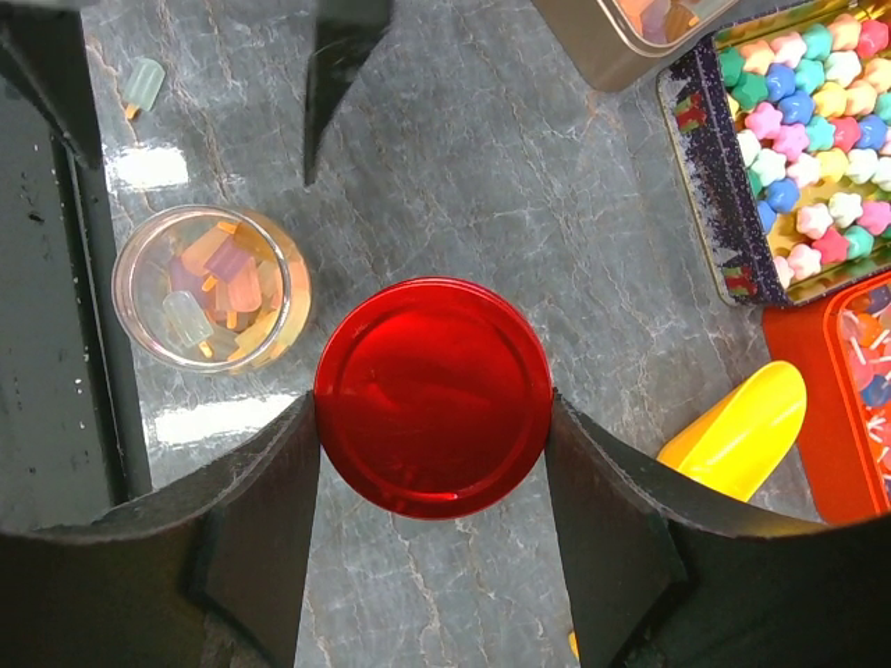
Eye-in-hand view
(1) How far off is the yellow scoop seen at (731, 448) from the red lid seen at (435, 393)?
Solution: 25.8 cm.
